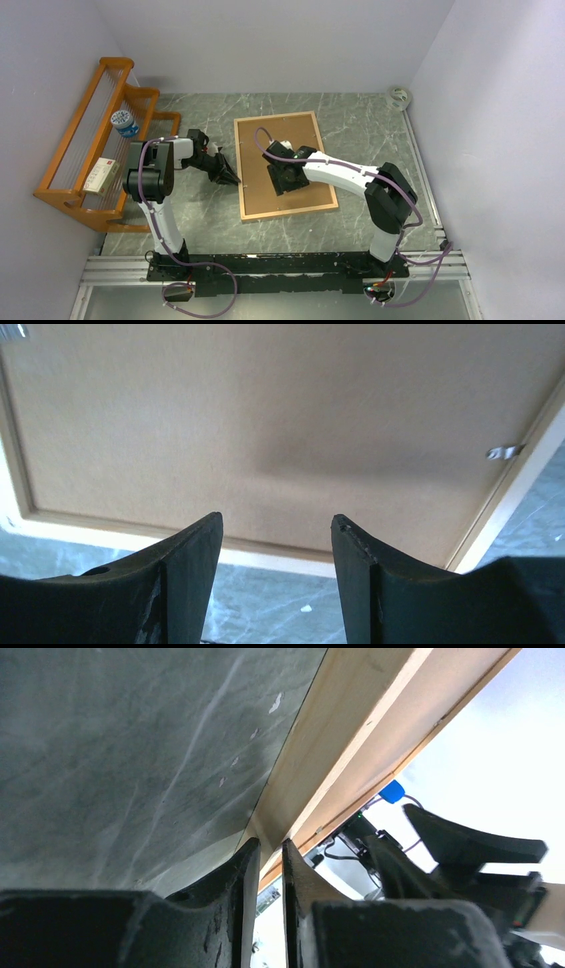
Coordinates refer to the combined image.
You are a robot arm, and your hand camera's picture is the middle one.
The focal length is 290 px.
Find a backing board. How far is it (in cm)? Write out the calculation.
Pixel: (267, 410)
Endpoints: (22, 445), (501, 445)
Apparent size = 501 - 22 = 479 px
Actual size ≈ 31.2 cm
Distance = focal length × actual size / apparent size = 290 × 31.2 / 479 = 18.9 cm
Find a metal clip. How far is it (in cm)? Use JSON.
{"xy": [501, 452], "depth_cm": 19.0}
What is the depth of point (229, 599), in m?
0.257
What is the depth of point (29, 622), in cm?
4.3
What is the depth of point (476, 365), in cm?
16.7
